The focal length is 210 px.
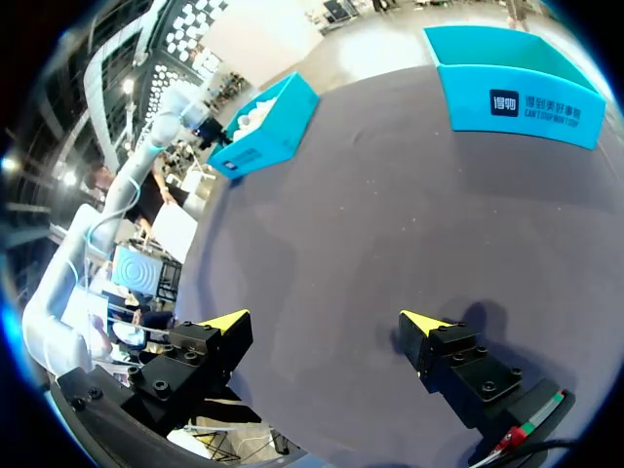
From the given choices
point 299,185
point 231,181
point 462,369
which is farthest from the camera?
point 231,181

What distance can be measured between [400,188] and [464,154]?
0.14m

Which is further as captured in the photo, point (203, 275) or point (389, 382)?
point (203, 275)

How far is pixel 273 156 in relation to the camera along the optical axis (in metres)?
0.55

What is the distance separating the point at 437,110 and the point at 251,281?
57.3cm

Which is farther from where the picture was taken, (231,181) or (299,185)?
(231,181)

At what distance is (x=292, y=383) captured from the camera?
0.30 meters

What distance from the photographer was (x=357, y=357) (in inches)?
10.43

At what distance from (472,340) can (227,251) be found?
0.62 meters

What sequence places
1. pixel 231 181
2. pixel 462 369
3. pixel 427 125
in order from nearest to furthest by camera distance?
pixel 462 369 → pixel 427 125 → pixel 231 181

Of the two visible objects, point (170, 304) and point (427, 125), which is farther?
point (170, 304)

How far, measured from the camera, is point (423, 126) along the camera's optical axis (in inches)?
13.16

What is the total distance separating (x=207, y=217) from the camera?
78.2 centimetres

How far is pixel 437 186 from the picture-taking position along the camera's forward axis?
285mm

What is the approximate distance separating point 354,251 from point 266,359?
280 millimetres

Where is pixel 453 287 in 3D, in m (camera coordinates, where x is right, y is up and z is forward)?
(0.168, -0.062, 0.227)

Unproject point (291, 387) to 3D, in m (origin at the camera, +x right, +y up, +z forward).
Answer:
(-0.064, -0.271, 0.301)

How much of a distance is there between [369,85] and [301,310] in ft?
2.10

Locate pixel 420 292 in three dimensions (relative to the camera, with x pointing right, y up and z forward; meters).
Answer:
(0.129, -0.072, 0.251)

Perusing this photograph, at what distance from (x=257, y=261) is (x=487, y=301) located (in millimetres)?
459

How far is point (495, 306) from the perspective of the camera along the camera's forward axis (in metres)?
0.18

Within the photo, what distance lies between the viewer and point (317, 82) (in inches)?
105.21

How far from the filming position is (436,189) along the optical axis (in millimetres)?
285
